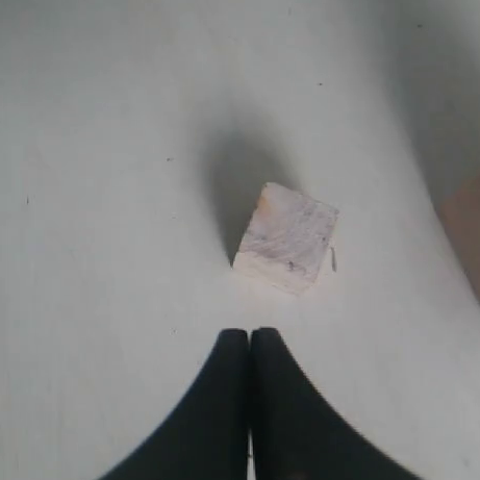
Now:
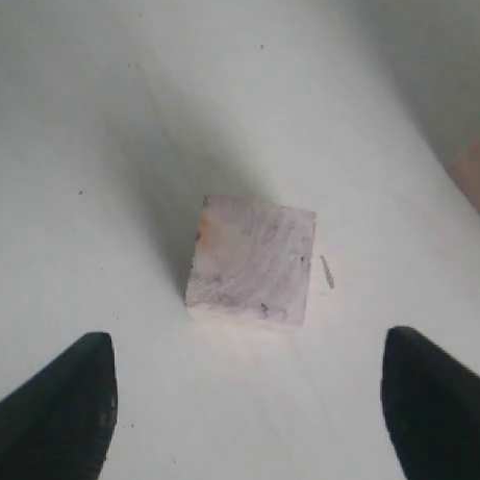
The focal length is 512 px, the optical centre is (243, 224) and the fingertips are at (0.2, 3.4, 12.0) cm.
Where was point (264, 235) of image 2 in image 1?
[301, 216]
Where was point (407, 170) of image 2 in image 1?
[406, 201]
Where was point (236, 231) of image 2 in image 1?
[283, 209]
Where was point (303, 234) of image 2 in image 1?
[327, 223]
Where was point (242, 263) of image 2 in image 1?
[282, 231]
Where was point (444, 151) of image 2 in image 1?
[435, 194]
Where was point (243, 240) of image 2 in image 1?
[286, 216]
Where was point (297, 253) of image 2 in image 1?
[320, 234]
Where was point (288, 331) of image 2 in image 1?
[298, 291]
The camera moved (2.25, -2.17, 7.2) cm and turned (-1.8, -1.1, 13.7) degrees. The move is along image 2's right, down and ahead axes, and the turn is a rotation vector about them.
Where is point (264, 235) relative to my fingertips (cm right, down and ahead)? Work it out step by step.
Match in image 1: (301, 216)
Lens distortion: small
Without the rotation = (301, 216) rotated by (1.8, 1.1, -13.7) degrees = (305, 185)
Shift in y = 185 - 235 = -50 px
Pixels from centre = 185 - 224 = -39 px
Depth = (focal length × move down - pixels from centre × move ahead) / shift = (512 × (-2.17) - (-39) × 7.2) / (-50) = (-1111.04 - (-280.8)) / (-50) = -830.24 / (-50) = 16.6 cm
Right of the camera = (x - centre x) × depth / focal length = (264 - 243) × 16.6 / 512 = 0.7 cm
Down from the camera = (y - centre y) × depth / focal length = (235 - 224) × 16.6 / 512 = 0.4 cm
From the fingertips = (right, down, depth) - fingertips = (0.7, 0.4, 16.6) - (0.2, 3.4, 12.0) = (0.5, -3.0, 4.6) cm
Between the fingers? no
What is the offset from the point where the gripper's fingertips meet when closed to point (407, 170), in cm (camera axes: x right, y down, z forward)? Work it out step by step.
Match in image 1: (406, 201)
Lens distortion: small
Without the rotation = (406, 201) rotated by (1.8, 1.1, -13.7) degrees = (405, 145)
Shift in y = 145 - 170 = -25 px
Pixels from centre = 145 - 224 = -79 px
Depth = (focal length × move down - pixels from centre × move ahead) / shift = (512 × (-2.17) - (-79) × 7.2) / (-25) = (-1111.04 - (-568.8)) / (-25) = -542.24 / (-25) = 21.7 cm
Right of the camera = (x - centre x) × depth / focal length = (407 - 243) × 21.7 / 512 = 7.0 cm
Down from the camera = (y - centre y) × depth / focal length = (170 - 224) × 21.7 / 512 = -2.3 cm
From the fingertips = (right, down, depth) - fingertips = (7.0, -2.3, 21.7) - (0.2, 3.4, 12.0) = (6.8, -5.7, 9.7) cm
Between the fingers? no
